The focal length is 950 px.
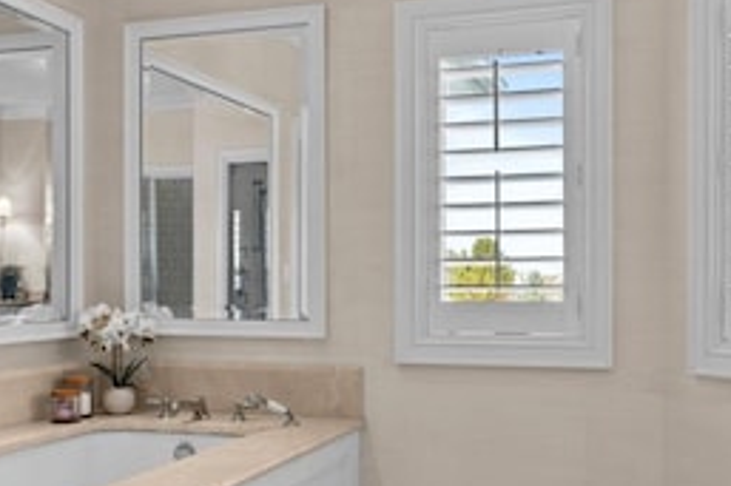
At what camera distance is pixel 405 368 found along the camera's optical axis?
12.0ft

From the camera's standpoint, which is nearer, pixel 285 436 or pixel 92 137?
pixel 285 436

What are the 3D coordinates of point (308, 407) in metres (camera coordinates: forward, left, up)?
(3.75, 0.23, -0.66)

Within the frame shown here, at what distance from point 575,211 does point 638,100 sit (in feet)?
1.46

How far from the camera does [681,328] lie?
10.9ft

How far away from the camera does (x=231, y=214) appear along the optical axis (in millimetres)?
3903

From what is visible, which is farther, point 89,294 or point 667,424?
point 89,294

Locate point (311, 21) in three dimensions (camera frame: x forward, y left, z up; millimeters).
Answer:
(3809, 218, 870)

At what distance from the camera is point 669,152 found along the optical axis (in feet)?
11.2

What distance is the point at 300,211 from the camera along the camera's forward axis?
3.80 metres

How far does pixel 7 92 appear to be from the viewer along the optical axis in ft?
11.6

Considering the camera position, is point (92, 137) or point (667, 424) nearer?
point (667, 424)

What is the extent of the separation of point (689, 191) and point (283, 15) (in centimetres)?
170

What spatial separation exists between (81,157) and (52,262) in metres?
0.46

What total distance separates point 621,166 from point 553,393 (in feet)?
2.82

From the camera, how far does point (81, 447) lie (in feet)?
11.5

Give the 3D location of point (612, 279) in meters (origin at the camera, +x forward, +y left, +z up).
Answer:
(3.45, -0.88, -0.14)

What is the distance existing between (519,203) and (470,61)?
57 cm

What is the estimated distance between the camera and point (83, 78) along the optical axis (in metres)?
3.98

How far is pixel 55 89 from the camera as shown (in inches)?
149

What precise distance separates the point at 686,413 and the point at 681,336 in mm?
265
